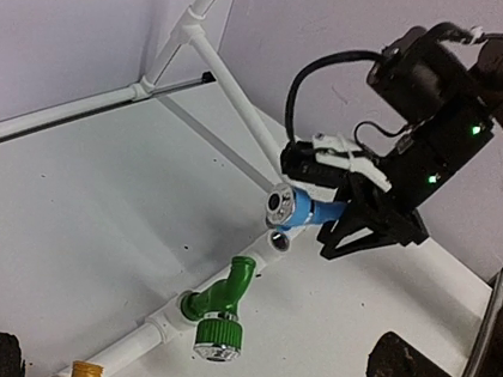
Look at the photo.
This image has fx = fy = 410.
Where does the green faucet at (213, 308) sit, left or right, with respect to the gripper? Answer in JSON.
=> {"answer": "right"}
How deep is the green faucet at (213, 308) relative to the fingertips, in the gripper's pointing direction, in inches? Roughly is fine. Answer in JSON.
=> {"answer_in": 7}
